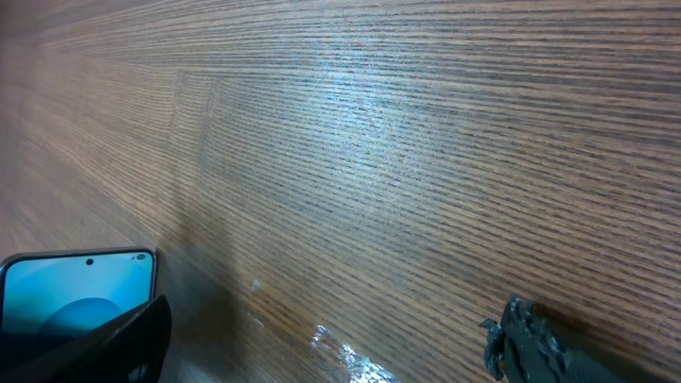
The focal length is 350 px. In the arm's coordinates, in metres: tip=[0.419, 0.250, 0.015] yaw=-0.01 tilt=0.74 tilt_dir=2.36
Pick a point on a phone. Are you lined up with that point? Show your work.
Phone: pixel (69, 288)
Where the gripper would land if it went straight down: (383, 295)
Gap right in the image ≈ -0.132 m
Gap up in the image ≈ -0.006 m (measured in the arm's xy plane; from this camera angle, the point appears above the landing spot)
Image right, in the arm's axes = (cos(yaw), sin(yaw)) = (cos(-0.01), sin(-0.01)) = (1.000, -0.010)
Image up, in the arm's axes = (-sin(yaw), cos(yaw)) = (0.010, 1.000)
Move = gap right × image right + gap up × image up = -0.132 × (1.000, -0.010) + (-0.006) × (0.010, 1.000) = (-0.132, -0.005) m
Goal = tip + move = (0.419, 0.250) + (-0.132, -0.005) = (0.287, 0.245) m
Distance to move = √((-0.132)² + (-0.005)²) = 0.132 m
Lined up (within 0.02 m)? 0.132 ≥ 0.02, so no
